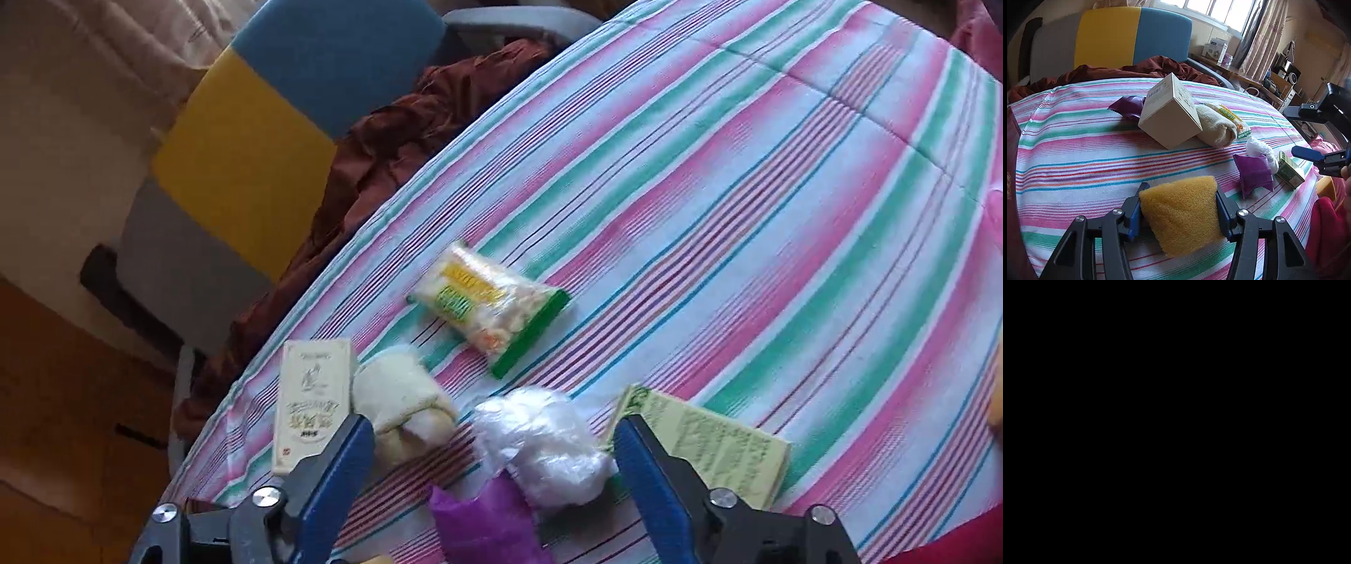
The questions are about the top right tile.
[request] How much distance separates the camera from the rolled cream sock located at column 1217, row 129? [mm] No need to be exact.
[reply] approximately 164 mm
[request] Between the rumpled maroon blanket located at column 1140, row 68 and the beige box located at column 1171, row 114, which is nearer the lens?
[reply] the beige box
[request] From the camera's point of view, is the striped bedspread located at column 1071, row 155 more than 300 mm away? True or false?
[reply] false
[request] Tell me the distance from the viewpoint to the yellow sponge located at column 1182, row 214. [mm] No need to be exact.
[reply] approximately 78 mm
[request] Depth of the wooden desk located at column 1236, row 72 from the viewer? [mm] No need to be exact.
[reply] approximately 883 mm
